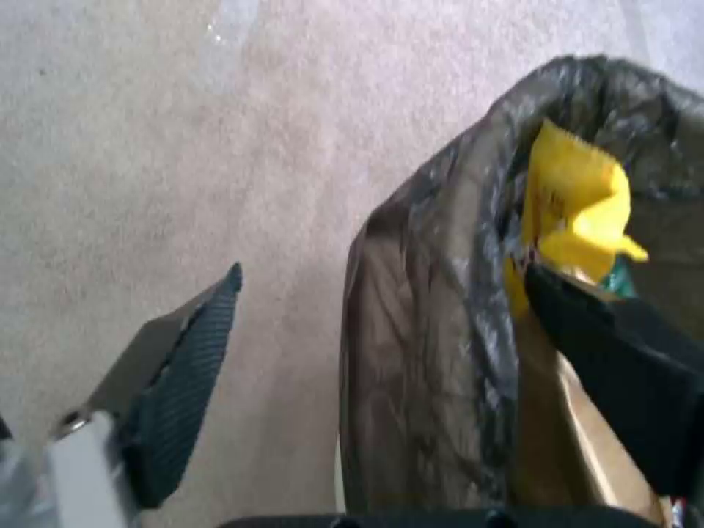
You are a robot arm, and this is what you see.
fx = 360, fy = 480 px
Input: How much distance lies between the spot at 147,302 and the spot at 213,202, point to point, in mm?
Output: 101 mm
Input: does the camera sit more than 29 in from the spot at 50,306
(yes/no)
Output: No
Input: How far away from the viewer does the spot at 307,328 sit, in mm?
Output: 374 mm
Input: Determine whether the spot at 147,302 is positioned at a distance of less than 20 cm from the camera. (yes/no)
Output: No
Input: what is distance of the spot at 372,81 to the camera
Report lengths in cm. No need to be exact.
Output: 50 cm
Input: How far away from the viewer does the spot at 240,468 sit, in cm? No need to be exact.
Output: 32 cm
